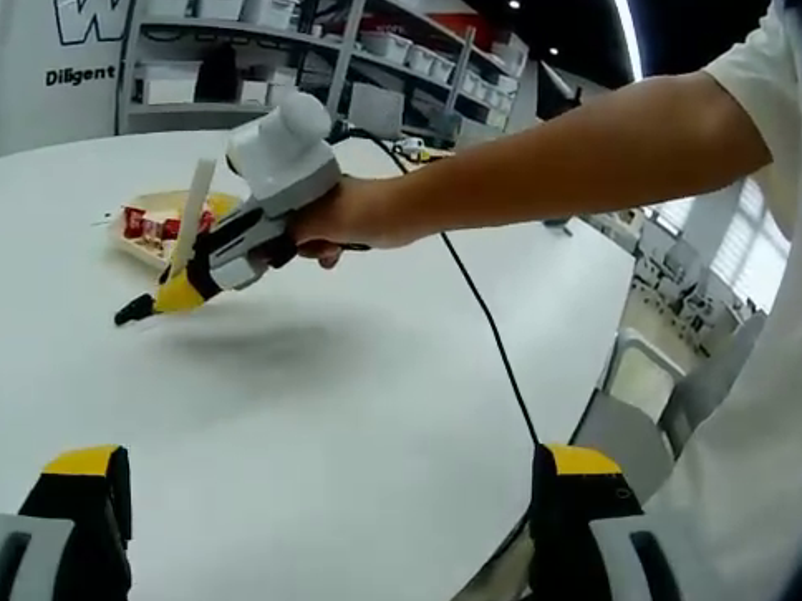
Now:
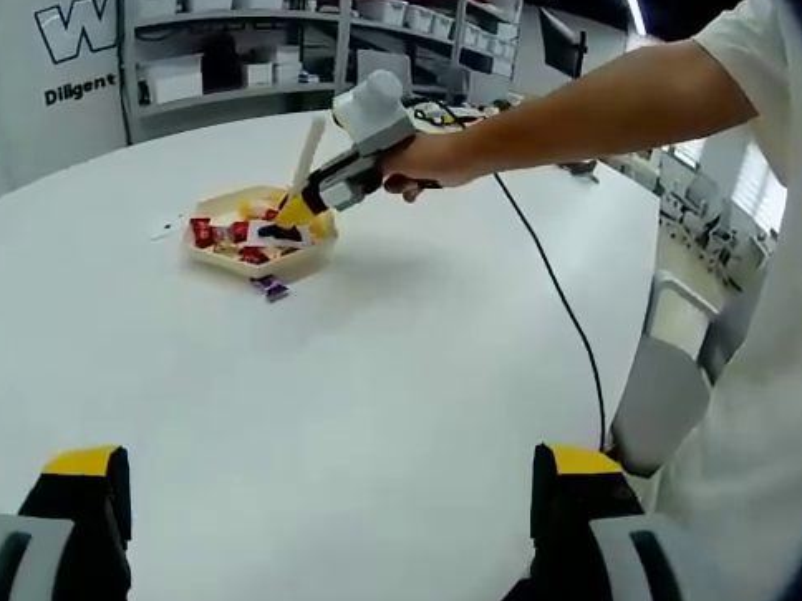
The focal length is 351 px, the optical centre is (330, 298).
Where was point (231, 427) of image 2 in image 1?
[96, 416]
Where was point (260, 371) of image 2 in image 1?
[142, 366]
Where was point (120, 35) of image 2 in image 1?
[127, 29]
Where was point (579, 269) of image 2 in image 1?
[532, 313]
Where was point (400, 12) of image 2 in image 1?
[402, 50]
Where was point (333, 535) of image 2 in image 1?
[169, 553]
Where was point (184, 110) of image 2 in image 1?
[172, 114]
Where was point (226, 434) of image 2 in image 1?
[90, 421]
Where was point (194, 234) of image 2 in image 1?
[125, 223]
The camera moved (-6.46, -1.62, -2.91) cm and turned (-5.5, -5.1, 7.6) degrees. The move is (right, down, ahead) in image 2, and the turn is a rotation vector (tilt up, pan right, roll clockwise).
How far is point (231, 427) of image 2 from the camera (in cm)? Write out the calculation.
Same point in image 1: (96, 416)
Lens distortion: too large to triangulate
Depth ≈ 26.4 cm
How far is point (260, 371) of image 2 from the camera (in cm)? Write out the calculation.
Same point in image 1: (142, 366)
Lens distortion: too large to triangulate
Depth ≈ 31.1 cm
